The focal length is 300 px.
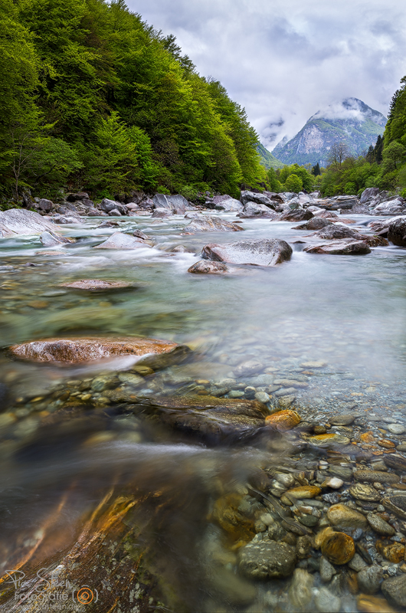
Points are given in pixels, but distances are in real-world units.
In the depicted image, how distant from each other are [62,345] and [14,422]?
0.66 meters

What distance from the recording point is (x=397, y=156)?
3900 centimetres

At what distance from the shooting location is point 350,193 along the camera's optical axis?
54.3 metres

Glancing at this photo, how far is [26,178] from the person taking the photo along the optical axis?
15.4 metres

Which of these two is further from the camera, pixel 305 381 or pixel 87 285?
pixel 87 285

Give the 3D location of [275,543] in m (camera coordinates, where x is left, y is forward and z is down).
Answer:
(-0.20, 0.83, 0.66)

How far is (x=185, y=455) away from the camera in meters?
1.19

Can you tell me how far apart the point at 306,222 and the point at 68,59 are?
1847 cm

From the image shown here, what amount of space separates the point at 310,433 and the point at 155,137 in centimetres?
2914

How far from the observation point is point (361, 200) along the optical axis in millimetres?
40000

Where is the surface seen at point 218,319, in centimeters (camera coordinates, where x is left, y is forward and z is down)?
(-15, 283, 13)

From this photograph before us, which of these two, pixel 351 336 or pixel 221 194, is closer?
pixel 351 336

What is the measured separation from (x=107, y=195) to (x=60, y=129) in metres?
4.52

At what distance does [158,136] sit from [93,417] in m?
28.7

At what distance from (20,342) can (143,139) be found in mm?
24603

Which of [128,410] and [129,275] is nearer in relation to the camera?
[128,410]

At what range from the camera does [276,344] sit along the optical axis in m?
2.24

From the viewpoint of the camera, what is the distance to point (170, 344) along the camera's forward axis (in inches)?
88.3

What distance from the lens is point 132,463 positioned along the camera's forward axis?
116 centimetres

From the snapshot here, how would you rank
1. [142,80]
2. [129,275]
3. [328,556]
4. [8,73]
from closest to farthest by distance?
[328,556] → [129,275] → [8,73] → [142,80]

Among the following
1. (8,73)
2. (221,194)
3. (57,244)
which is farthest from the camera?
(221,194)

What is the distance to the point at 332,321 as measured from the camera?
8.94 feet

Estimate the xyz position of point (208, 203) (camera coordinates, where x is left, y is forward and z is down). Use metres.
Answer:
(-0.48, 25.08, -8.59)
